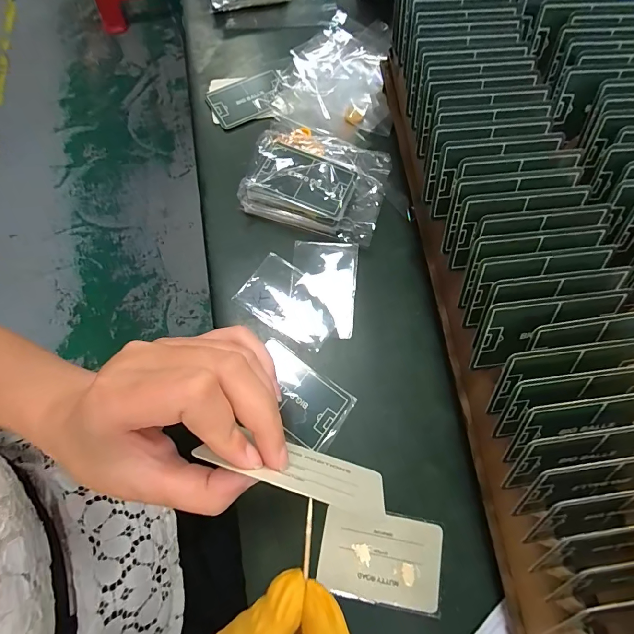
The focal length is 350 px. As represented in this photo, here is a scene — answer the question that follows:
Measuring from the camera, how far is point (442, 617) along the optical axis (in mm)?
240

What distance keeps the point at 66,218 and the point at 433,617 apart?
1434mm

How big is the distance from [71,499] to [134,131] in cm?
142.4

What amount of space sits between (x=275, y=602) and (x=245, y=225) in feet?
0.925

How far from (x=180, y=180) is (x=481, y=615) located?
1339 mm

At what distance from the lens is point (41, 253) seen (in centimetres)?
113.4

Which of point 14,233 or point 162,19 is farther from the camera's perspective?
point 162,19

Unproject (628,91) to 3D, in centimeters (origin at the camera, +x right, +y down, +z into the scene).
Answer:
(22.0, -15.8, 24.7)

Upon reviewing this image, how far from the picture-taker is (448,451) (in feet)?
0.886

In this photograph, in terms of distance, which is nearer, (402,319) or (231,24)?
(402,319)

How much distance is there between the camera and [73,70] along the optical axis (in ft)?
4.787

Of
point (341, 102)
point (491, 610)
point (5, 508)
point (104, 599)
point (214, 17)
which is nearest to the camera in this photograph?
point (5, 508)

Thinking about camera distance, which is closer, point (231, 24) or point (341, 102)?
point (341, 102)

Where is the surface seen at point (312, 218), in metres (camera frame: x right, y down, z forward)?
(-0.003, -0.089, 0.318)

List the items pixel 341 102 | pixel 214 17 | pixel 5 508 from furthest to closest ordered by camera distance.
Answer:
pixel 214 17, pixel 341 102, pixel 5 508

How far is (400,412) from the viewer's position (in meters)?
0.283

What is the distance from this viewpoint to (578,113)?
26.5cm

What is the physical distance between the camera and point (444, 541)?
25.5cm

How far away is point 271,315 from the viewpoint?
0.305 meters

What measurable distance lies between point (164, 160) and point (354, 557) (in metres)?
1.362

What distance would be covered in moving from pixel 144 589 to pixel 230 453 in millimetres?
271

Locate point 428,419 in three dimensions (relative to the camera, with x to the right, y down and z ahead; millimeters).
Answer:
(88, 81, 278)

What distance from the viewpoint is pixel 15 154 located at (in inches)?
51.05
